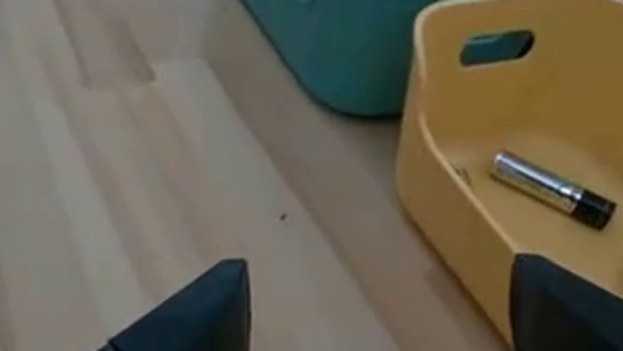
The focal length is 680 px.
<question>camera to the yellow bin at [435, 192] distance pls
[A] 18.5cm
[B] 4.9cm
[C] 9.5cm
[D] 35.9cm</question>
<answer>A</answer>
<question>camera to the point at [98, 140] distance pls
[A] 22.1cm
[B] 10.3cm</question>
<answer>A</answer>
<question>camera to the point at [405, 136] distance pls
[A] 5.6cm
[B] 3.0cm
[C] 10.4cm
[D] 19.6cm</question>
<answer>D</answer>
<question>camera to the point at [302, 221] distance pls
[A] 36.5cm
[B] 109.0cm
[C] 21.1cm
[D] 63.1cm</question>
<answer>C</answer>
